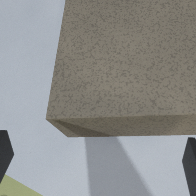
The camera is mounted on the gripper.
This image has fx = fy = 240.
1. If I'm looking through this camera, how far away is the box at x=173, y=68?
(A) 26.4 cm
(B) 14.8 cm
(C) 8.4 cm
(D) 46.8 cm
(B)
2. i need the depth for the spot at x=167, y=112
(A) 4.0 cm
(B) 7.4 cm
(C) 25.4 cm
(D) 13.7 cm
(D)
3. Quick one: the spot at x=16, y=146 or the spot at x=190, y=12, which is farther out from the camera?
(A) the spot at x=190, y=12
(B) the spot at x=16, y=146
(B)
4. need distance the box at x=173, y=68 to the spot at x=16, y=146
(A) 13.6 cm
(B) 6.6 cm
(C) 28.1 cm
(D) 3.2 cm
(A)
